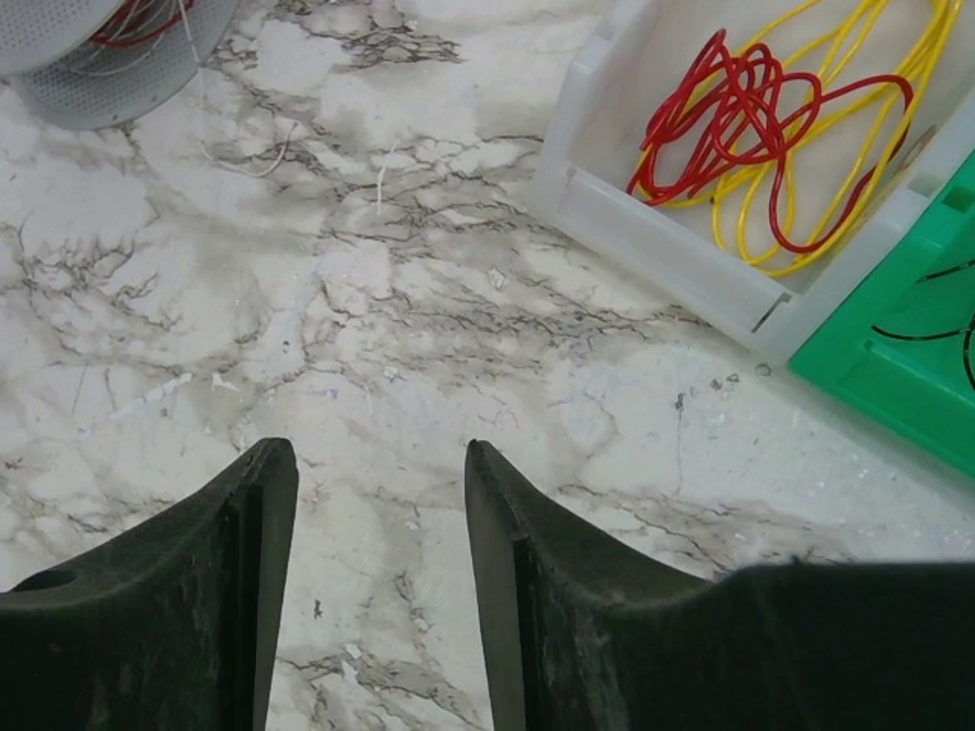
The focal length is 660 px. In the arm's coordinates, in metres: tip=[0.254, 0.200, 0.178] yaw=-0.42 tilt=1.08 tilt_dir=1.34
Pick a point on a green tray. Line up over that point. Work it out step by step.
Green tray: pixel (898, 379)
Spot straight below the gripper: (513, 470)
Gap right in the picture ~ 0.139 m
Gap up in the picture ~ 0.027 m
Picture right, in the arm's axes = (cos(yaw), sin(yaw)) = (cos(-0.42), sin(-0.42)) = (0.913, -0.408)
Picture up, in the arm's axes = (-sin(yaw), cos(yaw)) = (0.408, 0.913)
Move = gap right * picture right + gap up * picture up = 0.139 * (0.913, -0.408) + 0.027 * (0.408, 0.913) = (0.138, -0.032) m
New position = tip + move = (0.254, 0.200) + (0.138, -0.032) = (0.392, 0.168) m
Length of the move = sqrt(0.138**2 + (-0.032)**2) = 0.142 m
Lined up to begin with (within 0.02 m)? 0.142 >= 0.02, so no
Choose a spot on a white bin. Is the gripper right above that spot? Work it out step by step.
White bin: pixel (632, 60)
Spot straight below the gripper: (513, 470)
Gap right in the picture ~ 0.063 m
Gap up in the picture ~ 0.152 m
Picture right, in the arm's axes = (cos(yaw), sin(yaw)) = (cos(-0.42), sin(-0.42)) = (0.913, -0.408)
Picture up, in the arm's axes = (-sin(yaw), cos(yaw)) = (0.408, 0.913)
Move = gap right * picture right + gap up * picture up = 0.063 * (0.913, -0.408) + 0.152 * (0.408, 0.913) = (0.120, 0.113) m
New position = tip + move = (0.254, 0.200) + (0.120, 0.113) = (0.374, 0.313) m
Length of the move = sqrt(0.120**2 + 0.113**2) = 0.165 m
Lined up (within 0.02 m)? 0.165 >= 0.02, so no
